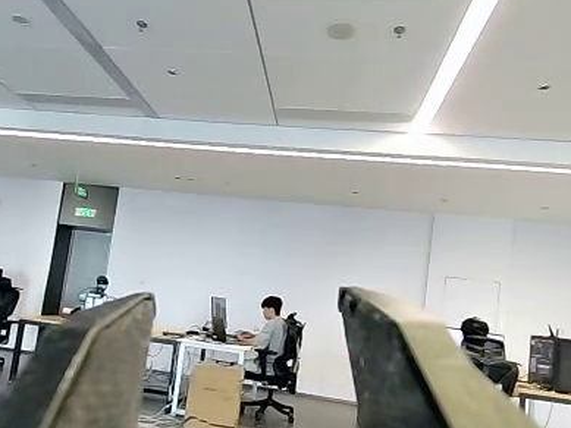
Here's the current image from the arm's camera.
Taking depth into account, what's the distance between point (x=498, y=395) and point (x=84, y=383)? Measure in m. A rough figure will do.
0.06m
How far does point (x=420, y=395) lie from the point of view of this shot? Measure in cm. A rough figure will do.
6cm
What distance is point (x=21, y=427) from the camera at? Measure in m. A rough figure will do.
0.05m
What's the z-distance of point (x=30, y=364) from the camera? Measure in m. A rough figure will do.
0.06m
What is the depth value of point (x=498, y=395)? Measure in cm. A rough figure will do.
7cm
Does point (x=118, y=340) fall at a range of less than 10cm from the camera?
Yes
